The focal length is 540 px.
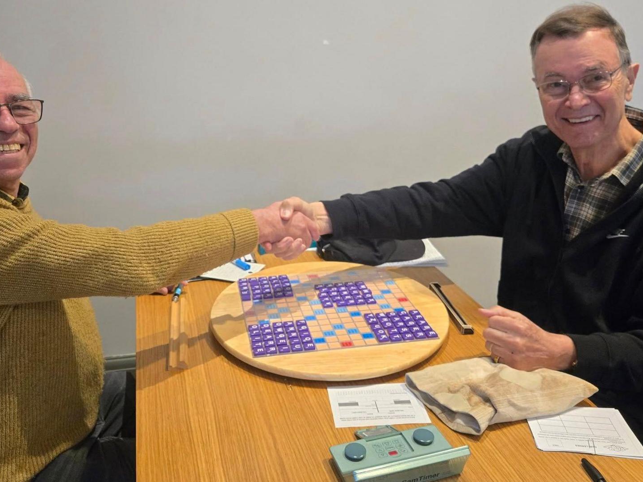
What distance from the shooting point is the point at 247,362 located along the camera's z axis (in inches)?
44.3

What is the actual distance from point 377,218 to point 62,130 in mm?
1256

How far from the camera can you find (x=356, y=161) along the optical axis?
2332 mm

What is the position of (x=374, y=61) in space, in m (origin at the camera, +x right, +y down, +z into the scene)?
(0.21, -0.73, 2.20)

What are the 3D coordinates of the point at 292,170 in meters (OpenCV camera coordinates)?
(-0.12, -0.30, 2.28)

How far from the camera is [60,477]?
113 centimetres

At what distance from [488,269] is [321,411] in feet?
6.13

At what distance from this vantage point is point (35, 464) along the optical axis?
111 cm

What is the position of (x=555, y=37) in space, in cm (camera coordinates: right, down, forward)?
(58, -51, 136)

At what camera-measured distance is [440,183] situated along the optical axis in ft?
5.70

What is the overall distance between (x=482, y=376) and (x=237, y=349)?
0.50 m

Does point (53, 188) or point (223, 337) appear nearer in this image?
point (223, 337)

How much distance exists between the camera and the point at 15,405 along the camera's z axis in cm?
107

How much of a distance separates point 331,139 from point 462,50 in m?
0.66

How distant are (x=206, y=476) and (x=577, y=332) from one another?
1002 mm

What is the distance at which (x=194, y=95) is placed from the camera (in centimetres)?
208

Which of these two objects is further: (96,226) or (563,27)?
(96,226)

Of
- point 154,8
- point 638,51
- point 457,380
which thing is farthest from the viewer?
point 638,51

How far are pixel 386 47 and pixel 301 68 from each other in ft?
1.18

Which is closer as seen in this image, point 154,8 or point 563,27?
point 563,27

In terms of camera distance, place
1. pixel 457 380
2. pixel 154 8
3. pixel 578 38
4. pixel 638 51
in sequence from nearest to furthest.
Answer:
1. pixel 457 380
2. pixel 578 38
3. pixel 154 8
4. pixel 638 51

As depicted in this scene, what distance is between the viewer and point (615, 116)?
1360 mm

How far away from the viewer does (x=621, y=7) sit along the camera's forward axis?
233 centimetres
